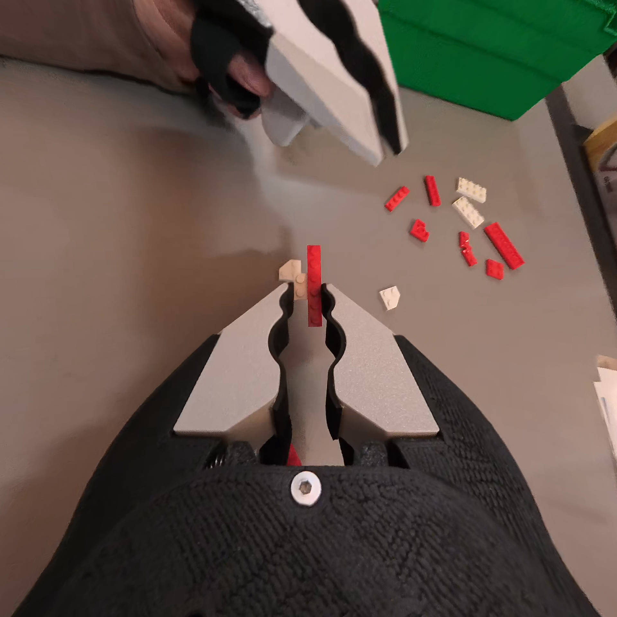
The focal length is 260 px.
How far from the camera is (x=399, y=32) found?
9.27 inches

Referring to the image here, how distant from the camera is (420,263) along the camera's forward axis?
22.4 cm

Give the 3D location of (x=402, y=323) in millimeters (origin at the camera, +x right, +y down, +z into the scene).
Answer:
(74, 12, 203)

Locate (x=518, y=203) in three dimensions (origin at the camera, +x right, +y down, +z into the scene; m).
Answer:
(0.226, -0.113, 0.279)

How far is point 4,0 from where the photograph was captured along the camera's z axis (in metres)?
0.153

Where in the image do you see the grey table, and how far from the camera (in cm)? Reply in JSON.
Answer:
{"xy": [133, 233], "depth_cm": 17.1}

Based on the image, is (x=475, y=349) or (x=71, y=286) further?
(x=475, y=349)

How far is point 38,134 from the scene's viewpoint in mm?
174

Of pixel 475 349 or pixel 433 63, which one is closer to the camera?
pixel 475 349

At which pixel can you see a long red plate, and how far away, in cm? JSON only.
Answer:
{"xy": [314, 267], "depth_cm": 15.0}

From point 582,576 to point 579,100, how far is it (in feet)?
1.858

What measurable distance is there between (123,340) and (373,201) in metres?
0.216

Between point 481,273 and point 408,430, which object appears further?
point 481,273

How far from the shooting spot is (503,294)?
0.778ft

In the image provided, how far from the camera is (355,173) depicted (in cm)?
23.4

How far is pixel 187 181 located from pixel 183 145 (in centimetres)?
3.2

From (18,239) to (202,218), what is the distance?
0.342 feet

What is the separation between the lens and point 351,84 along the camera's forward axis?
0.108 m

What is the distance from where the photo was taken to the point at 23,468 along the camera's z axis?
128 mm
